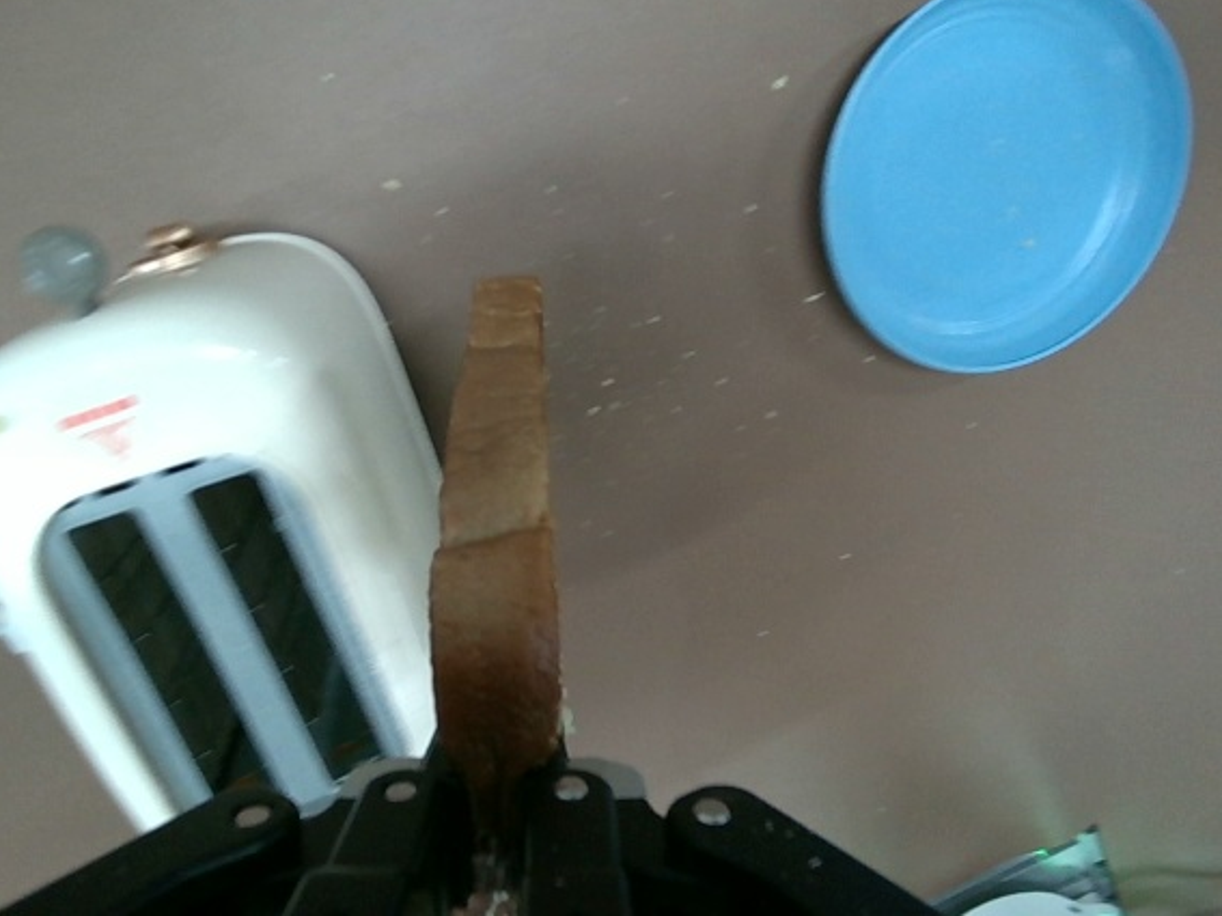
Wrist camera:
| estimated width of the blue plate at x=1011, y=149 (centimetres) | 20.2 |
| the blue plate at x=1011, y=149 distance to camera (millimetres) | 433 |
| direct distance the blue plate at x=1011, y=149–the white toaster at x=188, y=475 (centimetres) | 42.3 |
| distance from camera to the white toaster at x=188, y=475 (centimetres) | 26.7 |
